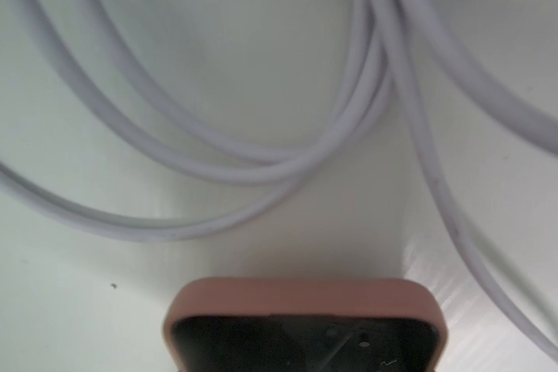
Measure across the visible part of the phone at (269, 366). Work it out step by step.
Real size ≈ 7.2 cm
Endpoints: (177, 366), (433, 368)
Apparent size = √((433 − 177)² + (368 − 366)²) = 256 px
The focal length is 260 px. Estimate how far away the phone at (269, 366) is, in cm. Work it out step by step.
Depth = focal length × real size / apparent size = 260 × 7.2 / 256 = 7.3 cm
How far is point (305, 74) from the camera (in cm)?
6.3
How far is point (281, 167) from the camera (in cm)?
7.4
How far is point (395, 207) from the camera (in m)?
0.080
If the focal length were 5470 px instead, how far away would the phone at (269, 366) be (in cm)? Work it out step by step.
Depth = focal length × real size / apparent size = 5470 × 7.2 / 256 = 153.8 cm
